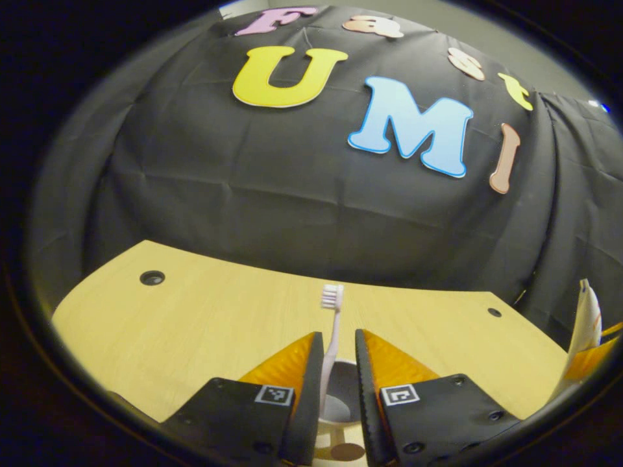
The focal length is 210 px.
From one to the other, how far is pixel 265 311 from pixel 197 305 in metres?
0.13

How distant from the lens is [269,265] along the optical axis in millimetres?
664

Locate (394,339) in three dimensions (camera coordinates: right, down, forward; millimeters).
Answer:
(146, 219, 308)

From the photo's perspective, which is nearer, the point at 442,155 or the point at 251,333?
the point at 251,333

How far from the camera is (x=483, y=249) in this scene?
61.1 cm

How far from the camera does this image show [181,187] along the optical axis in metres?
0.56

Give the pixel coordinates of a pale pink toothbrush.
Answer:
[329,351]

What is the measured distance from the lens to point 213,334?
0.852 ft

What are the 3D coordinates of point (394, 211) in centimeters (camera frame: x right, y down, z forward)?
(25.2, -7.7, 59.1)

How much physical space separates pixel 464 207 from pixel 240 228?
2.437 feet

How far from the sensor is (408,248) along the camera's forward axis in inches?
24.77

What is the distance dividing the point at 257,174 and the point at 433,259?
0.66 metres

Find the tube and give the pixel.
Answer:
(585, 321)

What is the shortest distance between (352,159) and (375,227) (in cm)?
24.0

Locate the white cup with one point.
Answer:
[339,406]

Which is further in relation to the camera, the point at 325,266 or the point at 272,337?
the point at 325,266

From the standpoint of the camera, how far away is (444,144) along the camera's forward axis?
51.2 centimetres

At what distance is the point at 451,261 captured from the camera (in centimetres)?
63.7

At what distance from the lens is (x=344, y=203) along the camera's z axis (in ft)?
1.94

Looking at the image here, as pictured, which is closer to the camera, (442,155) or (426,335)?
(426,335)
